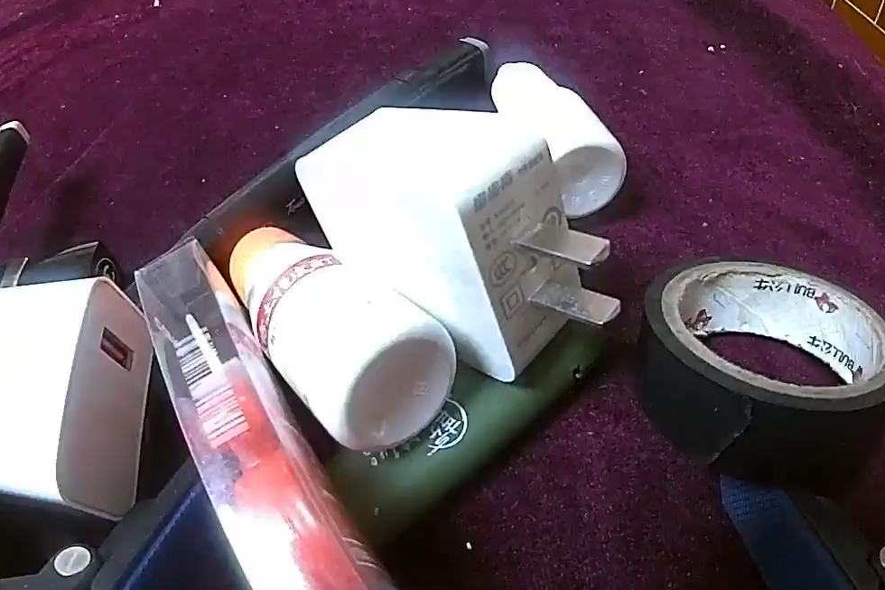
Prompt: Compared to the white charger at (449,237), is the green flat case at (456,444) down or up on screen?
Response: down

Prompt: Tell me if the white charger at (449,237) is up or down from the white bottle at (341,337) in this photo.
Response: up

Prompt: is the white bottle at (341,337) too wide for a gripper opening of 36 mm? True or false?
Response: false

